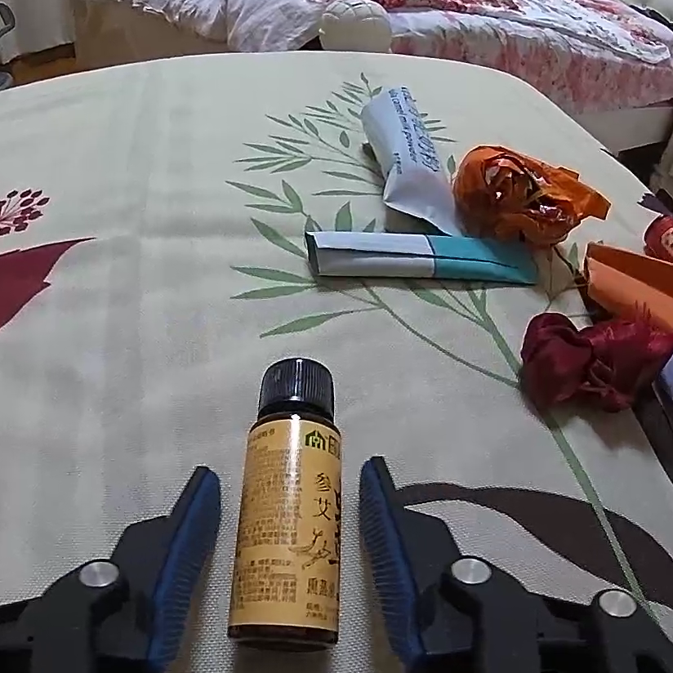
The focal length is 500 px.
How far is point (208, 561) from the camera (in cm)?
11.5
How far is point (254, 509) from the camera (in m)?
0.107
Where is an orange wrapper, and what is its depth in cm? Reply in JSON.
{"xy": [510, 194], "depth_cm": 17.8}
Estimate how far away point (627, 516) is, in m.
0.123
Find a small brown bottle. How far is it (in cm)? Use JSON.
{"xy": [287, 537], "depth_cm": 10.0}
